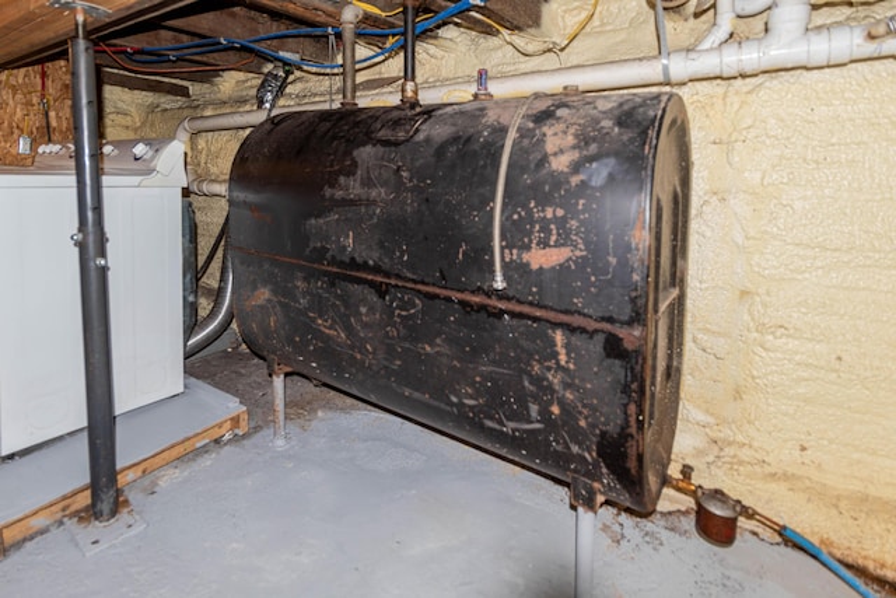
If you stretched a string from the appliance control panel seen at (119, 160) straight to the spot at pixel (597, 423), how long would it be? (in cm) roughly 211 cm
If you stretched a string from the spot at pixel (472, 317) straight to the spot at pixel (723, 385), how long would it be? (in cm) roughly 93 cm
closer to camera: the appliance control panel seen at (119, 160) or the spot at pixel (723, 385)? the spot at pixel (723, 385)
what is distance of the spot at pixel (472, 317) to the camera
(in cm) Roughly 148 cm.
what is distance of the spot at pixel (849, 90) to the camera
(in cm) Approximately 161 cm.
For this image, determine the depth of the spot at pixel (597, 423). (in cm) Depth: 136 cm.
